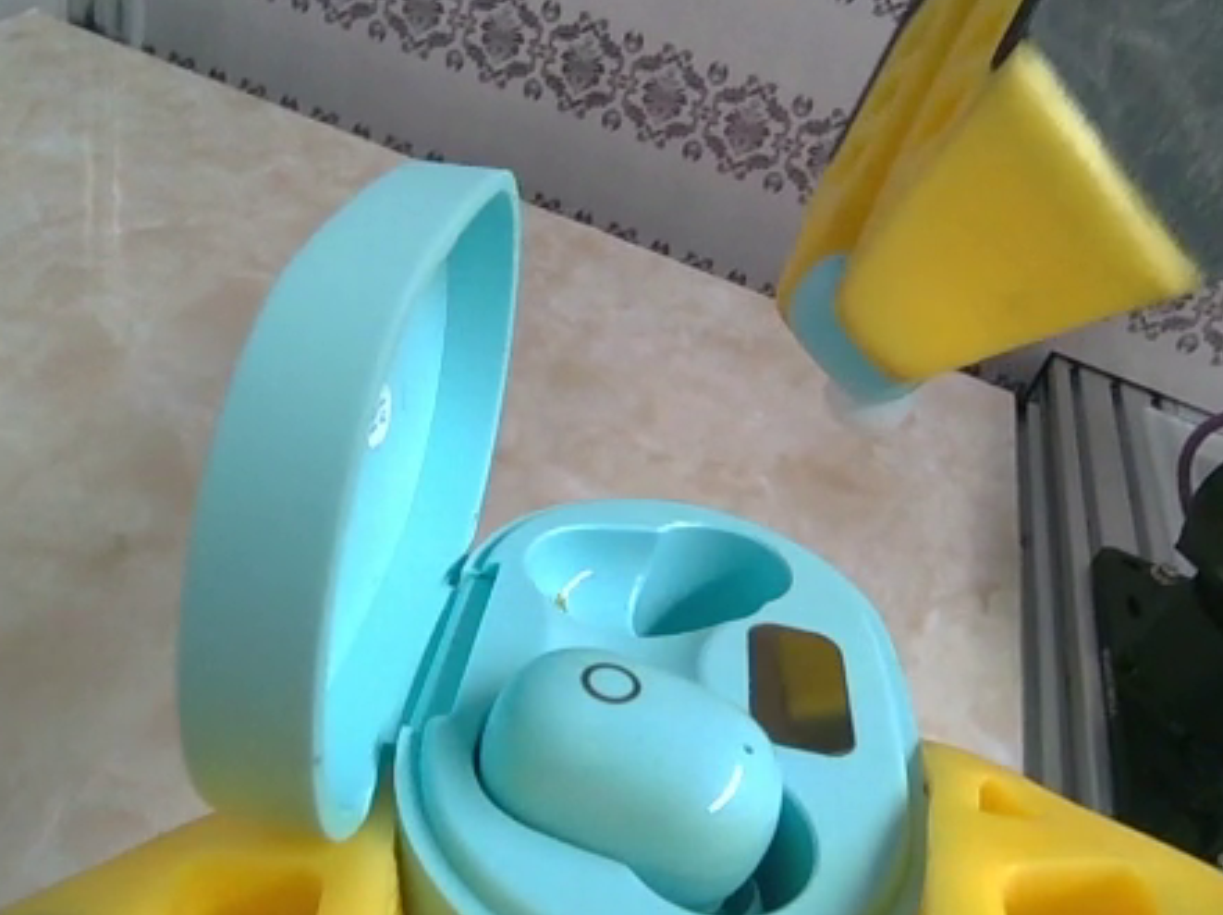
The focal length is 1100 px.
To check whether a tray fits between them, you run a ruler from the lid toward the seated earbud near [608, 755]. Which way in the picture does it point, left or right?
Right
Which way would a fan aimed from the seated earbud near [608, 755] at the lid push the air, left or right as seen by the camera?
Left
